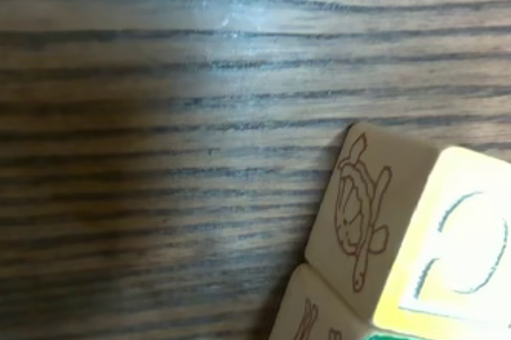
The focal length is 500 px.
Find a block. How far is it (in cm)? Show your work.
Position in the image: (442, 234)
Endpoints: (410, 334), (472, 152)
Apparent size = √((472 − 410)² + (334 − 152)²) = 192 px
Real size ≈ 2.9 cm
Distance = focal length × real size ÷ apparent size = 500 × 2.9 ÷ 192 = 7.6 cm
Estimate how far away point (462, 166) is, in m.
0.072
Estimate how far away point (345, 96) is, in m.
0.096
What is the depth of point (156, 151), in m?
0.093
